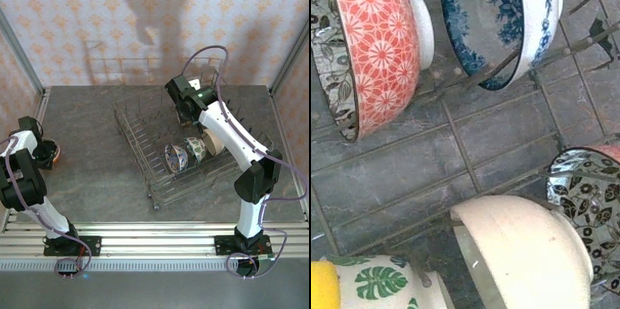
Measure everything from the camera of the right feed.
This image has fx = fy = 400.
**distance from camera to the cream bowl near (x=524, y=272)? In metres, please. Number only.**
0.209

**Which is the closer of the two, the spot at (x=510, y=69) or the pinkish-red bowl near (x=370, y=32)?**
pinkish-red bowl near (x=370, y=32)

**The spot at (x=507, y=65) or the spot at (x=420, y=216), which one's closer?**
spot at (x=507, y=65)

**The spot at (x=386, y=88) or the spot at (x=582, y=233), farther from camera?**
spot at (x=582, y=233)

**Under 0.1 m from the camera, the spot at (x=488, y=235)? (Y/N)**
N

